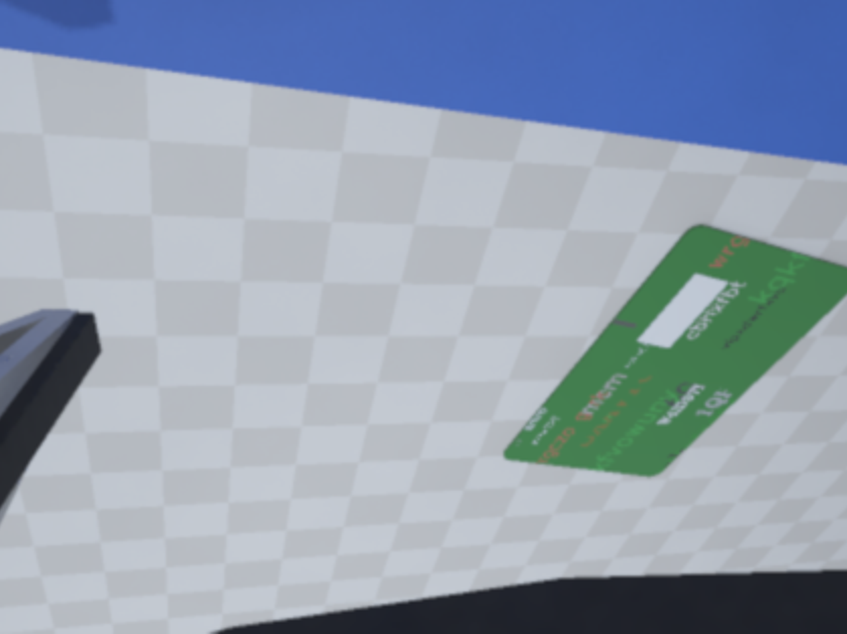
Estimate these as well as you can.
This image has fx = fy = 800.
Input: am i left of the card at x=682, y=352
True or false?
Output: True
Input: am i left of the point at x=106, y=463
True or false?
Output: False
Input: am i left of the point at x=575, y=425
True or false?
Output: True
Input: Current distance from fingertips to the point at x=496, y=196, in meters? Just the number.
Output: 0.062
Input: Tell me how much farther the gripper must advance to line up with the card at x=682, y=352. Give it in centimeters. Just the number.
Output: 8.4
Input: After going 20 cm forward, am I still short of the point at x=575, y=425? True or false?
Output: False
